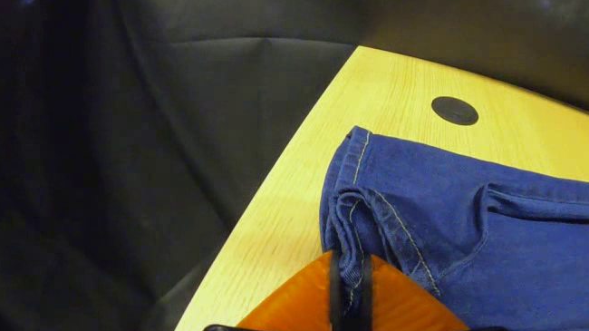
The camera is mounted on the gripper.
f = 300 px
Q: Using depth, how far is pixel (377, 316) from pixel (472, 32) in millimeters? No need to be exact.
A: 418
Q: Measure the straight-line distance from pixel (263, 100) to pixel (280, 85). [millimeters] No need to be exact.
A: 44
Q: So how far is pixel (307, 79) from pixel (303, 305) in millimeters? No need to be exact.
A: 425
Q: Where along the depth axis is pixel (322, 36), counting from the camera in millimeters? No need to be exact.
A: 410
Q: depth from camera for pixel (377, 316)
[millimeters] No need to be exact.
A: 85
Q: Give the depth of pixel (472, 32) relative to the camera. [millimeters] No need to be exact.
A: 312
